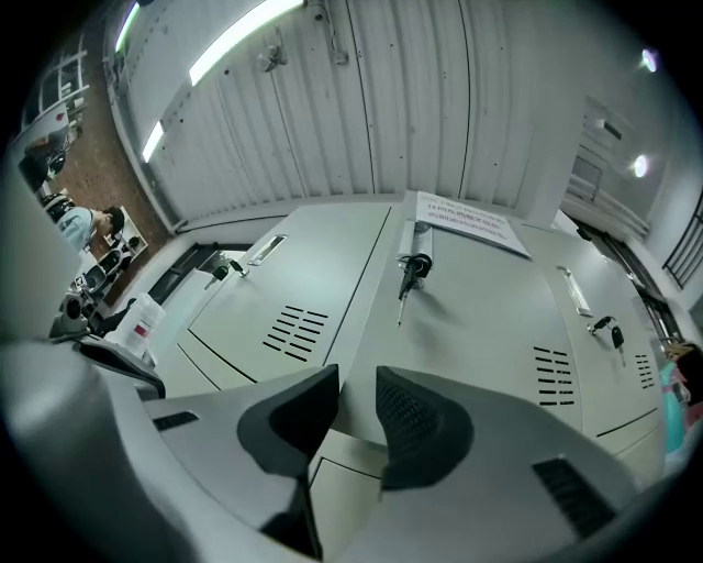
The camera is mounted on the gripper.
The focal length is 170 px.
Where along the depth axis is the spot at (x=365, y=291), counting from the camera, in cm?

I'd say 22.1 cm.

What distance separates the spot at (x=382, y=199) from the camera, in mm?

About 1346 mm.

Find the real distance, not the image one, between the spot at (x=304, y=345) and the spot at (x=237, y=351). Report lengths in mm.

Somewhere around 95 mm.

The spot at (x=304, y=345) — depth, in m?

Maybe 0.178 m.

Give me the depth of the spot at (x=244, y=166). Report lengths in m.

About 1.543 m from the camera.

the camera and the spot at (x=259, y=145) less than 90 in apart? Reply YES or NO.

YES

